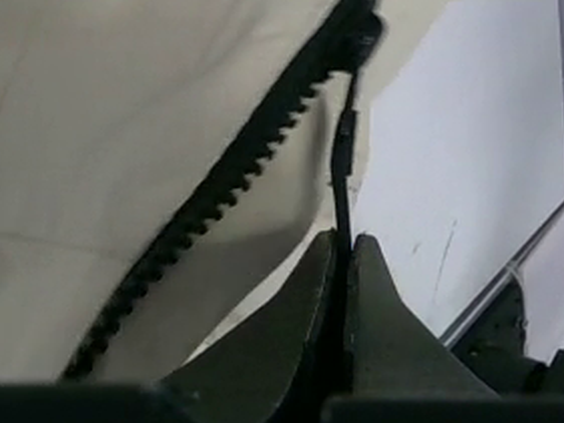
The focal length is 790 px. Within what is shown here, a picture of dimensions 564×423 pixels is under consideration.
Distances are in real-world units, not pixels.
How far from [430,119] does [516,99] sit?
13.7cm

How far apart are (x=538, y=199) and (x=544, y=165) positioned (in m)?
0.033

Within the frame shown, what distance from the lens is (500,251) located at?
678 millimetres

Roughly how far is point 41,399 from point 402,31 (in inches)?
19.40

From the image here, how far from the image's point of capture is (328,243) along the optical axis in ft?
0.447

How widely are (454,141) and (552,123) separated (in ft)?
0.587

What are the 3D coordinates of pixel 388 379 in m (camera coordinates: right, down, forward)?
(0.011, 0.017, 0.080)

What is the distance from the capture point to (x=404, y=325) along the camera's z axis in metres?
0.098

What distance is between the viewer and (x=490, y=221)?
655mm

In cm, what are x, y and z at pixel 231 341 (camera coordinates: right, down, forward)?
(-0.6, 1.5, 9.4)

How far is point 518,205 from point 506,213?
2.3 cm

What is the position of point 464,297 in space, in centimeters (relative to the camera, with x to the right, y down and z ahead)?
(15.1, 7.1, 64.3)

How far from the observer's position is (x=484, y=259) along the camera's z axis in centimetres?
65.7

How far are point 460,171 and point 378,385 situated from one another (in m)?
0.540

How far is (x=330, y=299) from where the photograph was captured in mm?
110

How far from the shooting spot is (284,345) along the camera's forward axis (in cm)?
9.2

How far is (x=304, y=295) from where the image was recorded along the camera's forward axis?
110mm

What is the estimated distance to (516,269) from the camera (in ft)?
2.273
